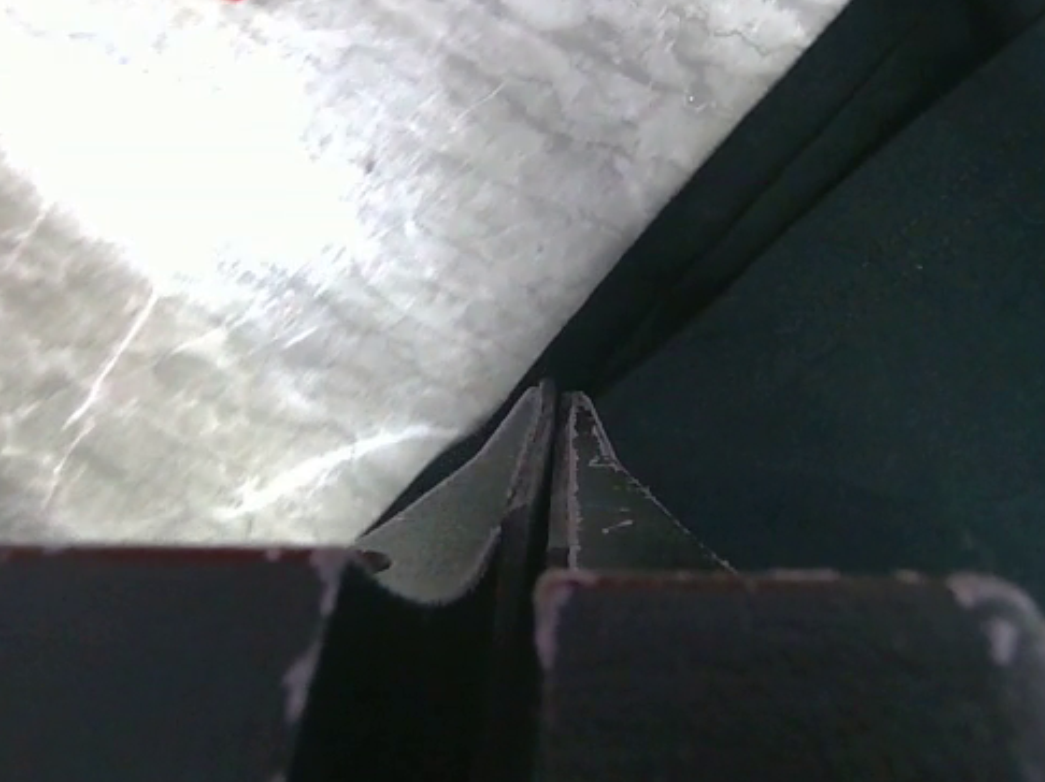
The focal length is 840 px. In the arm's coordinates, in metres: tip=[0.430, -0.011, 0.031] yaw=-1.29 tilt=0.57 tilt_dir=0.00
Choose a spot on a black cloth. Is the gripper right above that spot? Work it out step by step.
Black cloth: pixel (951, 321)
Going straight down, the gripper lands at: (547, 372)
Error right in the picture: about 0.082 m
Error up in the picture: about 0.009 m
Picture right, in the arm's axes = (cos(yaw), sin(yaw)) = (cos(-1.29), sin(-1.29)) = (0.277, -0.961)
Picture up, in the arm's axes = (-sin(yaw), cos(yaw)) = (0.961, 0.277)
Move = error right * picture right + error up * picture up = 0.082 * (0.277, -0.961) + 0.009 * (0.961, 0.277) = (0.031, -0.076) m
New position = tip + move = (0.430, -0.011) + (0.031, -0.076) = (0.461, -0.087) m
Distance to move = sqrt(0.031^2 + (-0.076)^2) = 0.082 m
Lined up (within 0.02 m)? 0.082 >= 0.02, so no
